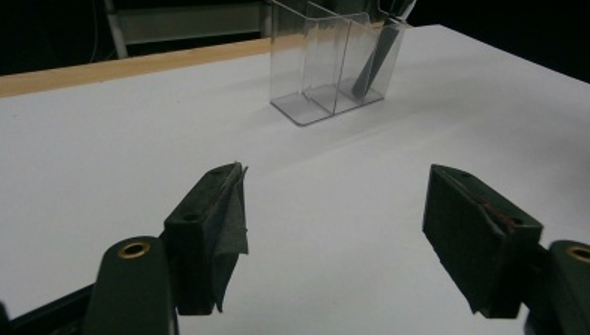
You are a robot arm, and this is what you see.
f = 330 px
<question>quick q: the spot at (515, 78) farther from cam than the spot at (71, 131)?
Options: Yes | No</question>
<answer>Yes</answer>
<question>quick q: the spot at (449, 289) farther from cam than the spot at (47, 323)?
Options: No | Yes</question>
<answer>Yes</answer>
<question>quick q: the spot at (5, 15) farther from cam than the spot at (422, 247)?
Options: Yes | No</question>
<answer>Yes</answer>
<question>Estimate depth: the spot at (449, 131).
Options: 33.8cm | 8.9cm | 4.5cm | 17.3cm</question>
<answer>33.8cm</answer>
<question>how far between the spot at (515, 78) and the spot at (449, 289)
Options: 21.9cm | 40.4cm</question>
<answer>40.4cm</answer>
